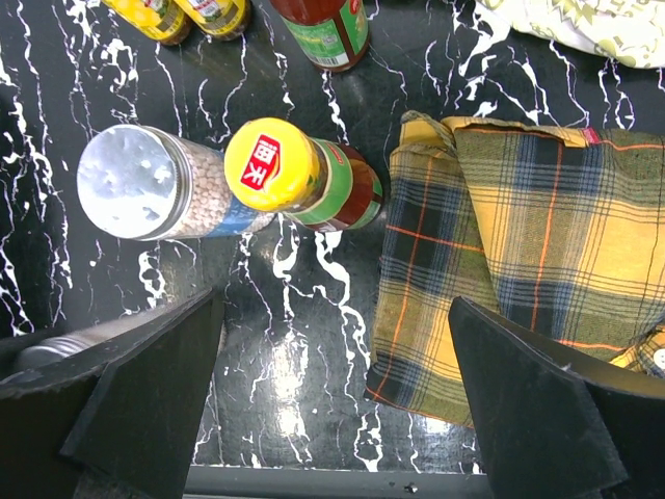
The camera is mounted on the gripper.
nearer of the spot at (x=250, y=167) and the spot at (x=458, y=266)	The spot at (x=250, y=167).
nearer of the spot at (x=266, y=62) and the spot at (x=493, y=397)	The spot at (x=493, y=397).
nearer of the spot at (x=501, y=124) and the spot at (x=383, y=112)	The spot at (x=501, y=124).
